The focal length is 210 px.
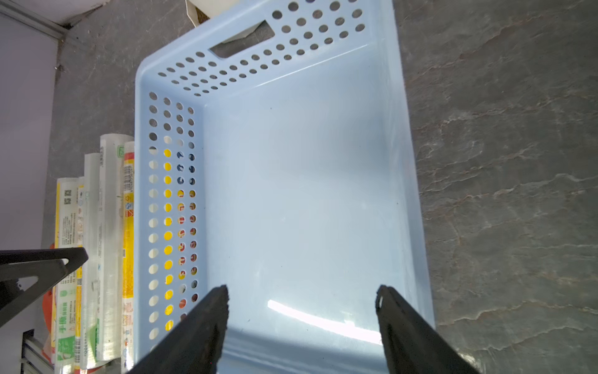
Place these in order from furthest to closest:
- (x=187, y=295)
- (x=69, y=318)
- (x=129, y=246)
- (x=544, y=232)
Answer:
(x=69, y=318) → (x=129, y=246) → (x=187, y=295) → (x=544, y=232)

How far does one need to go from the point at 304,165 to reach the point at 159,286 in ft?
0.65

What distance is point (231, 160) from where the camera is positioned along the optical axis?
0.27 meters

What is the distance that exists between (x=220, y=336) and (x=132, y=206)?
28.8cm

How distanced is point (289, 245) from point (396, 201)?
11.5cm

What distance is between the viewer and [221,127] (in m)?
0.28

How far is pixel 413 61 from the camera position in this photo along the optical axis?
0.616 feet

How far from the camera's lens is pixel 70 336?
345mm

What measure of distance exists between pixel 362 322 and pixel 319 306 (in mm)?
41

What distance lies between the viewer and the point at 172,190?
24.0 cm

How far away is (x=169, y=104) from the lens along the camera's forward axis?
244 mm

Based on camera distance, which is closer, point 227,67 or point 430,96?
point 430,96

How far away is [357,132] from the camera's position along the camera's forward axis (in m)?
0.20

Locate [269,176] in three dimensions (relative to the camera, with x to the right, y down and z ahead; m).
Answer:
(-0.034, -0.007, 0.242)

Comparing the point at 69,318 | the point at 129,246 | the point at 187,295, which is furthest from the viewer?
the point at 69,318

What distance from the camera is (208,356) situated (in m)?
0.08

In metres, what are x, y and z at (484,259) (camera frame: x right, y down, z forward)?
(0.141, 0.055, 0.160)

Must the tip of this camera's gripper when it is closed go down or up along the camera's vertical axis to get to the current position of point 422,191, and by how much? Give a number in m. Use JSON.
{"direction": "up", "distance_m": 0.044}

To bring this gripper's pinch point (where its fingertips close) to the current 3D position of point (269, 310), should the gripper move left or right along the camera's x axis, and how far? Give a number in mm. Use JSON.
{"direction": "left", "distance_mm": 34}

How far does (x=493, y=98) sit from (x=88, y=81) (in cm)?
69.9

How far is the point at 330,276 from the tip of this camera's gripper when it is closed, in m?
0.12

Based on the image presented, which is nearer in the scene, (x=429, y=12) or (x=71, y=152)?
(x=429, y=12)

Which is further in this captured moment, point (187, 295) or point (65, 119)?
point (65, 119)

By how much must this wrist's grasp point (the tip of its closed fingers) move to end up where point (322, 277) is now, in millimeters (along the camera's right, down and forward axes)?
(23, 37, 113)

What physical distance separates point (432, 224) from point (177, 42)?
28.0 cm

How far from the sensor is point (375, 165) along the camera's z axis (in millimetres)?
194

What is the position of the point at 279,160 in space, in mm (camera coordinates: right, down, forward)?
(-23, -24, 238)
